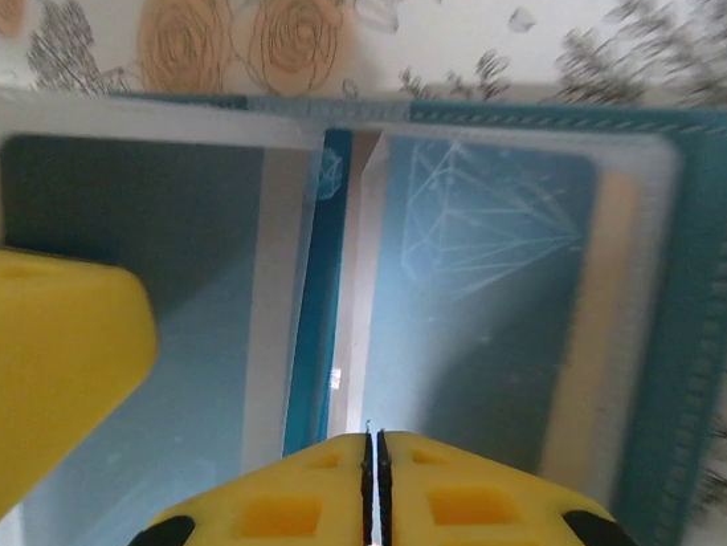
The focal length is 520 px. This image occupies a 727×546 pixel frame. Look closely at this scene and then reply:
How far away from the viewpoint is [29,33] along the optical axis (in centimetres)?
18.4

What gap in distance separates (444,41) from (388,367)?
0.064m

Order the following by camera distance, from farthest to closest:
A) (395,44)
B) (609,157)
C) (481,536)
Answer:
(395,44) → (609,157) → (481,536)

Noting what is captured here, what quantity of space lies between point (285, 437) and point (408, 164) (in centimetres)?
6.6

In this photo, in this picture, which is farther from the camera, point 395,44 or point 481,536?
point 395,44

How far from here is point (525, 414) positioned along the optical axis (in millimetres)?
90

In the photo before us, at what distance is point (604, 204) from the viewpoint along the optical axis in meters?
0.080

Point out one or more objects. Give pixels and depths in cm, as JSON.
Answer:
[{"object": "blue diamond-print panel", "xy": [498, 219], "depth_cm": 8.9}]

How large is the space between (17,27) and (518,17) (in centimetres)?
19.1

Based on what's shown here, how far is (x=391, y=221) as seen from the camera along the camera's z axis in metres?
0.099

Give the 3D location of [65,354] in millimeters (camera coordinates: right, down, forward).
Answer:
(-36, 10, 63)

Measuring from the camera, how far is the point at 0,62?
0.200 metres

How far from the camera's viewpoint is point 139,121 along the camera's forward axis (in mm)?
72

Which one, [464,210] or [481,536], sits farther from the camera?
[464,210]

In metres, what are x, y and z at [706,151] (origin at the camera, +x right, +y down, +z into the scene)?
(0.050, -0.017, 0.073)

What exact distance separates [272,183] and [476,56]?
0.144ft

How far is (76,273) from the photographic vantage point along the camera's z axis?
65 mm

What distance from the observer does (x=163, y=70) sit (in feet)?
0.474
